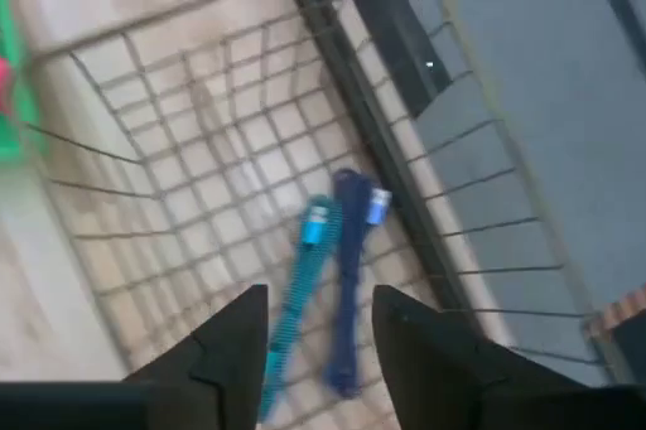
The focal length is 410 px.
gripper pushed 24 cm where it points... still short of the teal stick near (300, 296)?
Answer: No.
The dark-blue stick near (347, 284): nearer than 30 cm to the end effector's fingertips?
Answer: Yes.
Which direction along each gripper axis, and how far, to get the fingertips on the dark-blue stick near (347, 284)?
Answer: 3.8 cm to the right, 9.3 cm down, 18.4 cm forward.
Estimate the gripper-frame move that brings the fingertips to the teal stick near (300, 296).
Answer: 0.2 cm to the right, 9.8 cm down, 17.2 cm forward.
